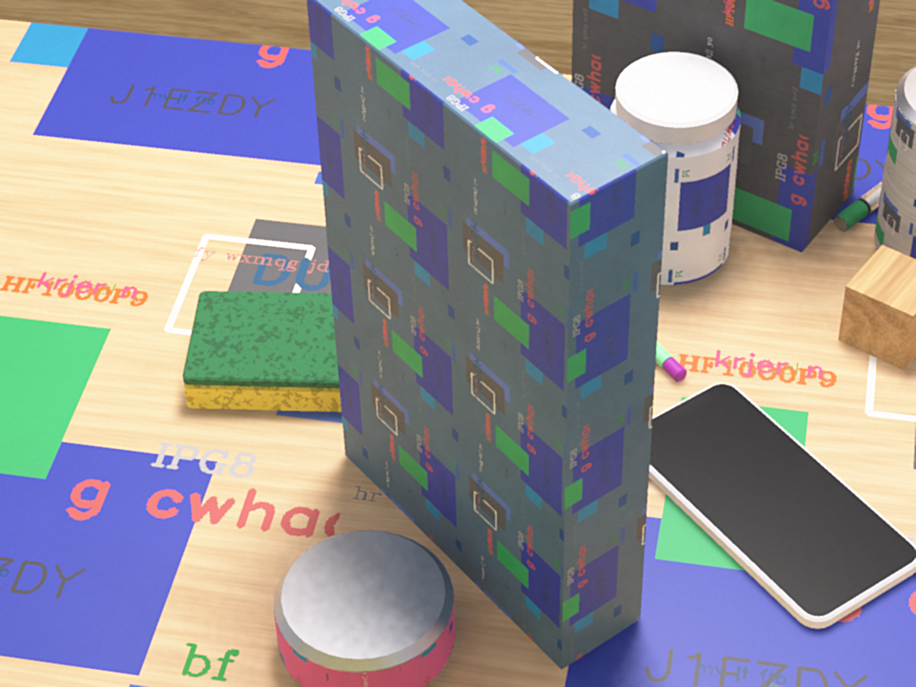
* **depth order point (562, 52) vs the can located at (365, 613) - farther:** Point (562, 52).
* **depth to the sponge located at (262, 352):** 45.0 inches.
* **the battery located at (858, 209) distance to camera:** 48.8 inches.
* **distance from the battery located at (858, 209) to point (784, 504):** 9.1 inches.
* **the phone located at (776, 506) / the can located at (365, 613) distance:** 8.7 inches.
